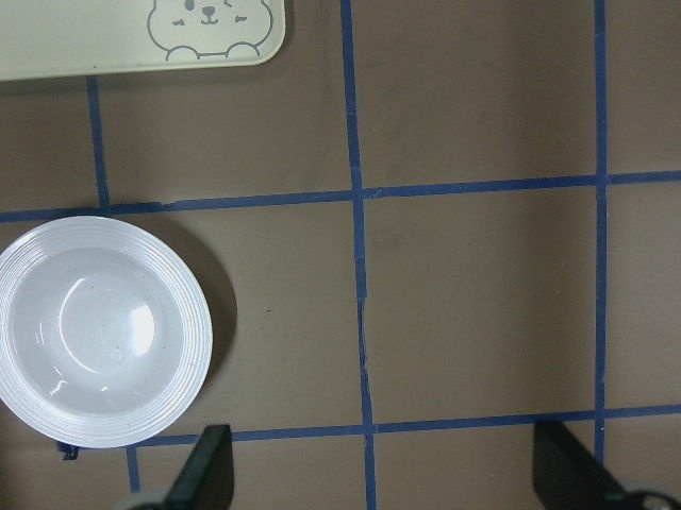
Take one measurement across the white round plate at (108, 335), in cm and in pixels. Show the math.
Physical size ≈ 22.2 cm
Edge pixels: (105, 218), (105, 446)
Size in pixels = 446 - 218 = 228 px
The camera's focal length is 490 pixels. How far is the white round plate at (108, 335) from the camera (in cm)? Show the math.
Distance from the camera = focal length * physical size / size in pixels = 490 * 22.2 / 228 = 47.7 cm
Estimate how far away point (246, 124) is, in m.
0.475
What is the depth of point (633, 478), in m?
0.524
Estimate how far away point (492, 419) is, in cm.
51.4
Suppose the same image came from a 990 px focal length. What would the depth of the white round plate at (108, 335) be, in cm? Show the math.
Distance from the camera = focal length * physical size / size in pixels = 990 * 22.2 / 228 = 96.4 cm
